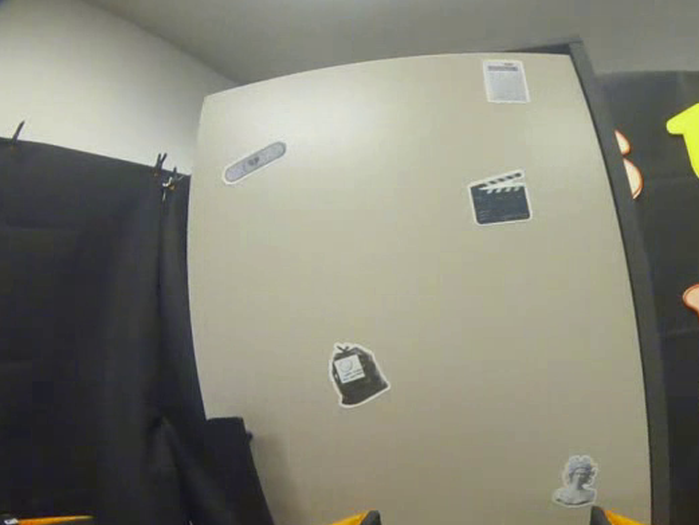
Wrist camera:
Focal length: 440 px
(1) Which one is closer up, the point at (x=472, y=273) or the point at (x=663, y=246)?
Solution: The point at (x=472, y=273)
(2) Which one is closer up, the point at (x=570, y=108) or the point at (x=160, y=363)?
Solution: The point at (x=570, y=108)
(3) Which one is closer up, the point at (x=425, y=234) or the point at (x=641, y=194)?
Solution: The point at (x=425, y=234)
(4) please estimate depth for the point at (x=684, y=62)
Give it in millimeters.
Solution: 799 mm
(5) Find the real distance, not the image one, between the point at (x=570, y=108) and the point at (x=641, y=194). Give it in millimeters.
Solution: 584 mm
